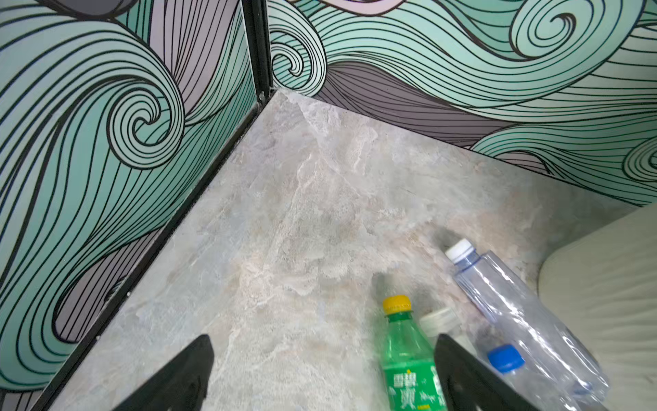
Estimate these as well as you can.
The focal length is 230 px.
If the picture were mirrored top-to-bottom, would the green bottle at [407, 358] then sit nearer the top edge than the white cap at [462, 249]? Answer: yes
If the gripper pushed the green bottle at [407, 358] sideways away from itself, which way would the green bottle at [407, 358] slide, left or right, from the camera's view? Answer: right
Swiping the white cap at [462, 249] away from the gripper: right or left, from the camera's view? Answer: right
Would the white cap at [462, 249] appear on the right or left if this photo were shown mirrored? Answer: left
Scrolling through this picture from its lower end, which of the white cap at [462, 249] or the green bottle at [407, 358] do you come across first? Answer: the green bottle
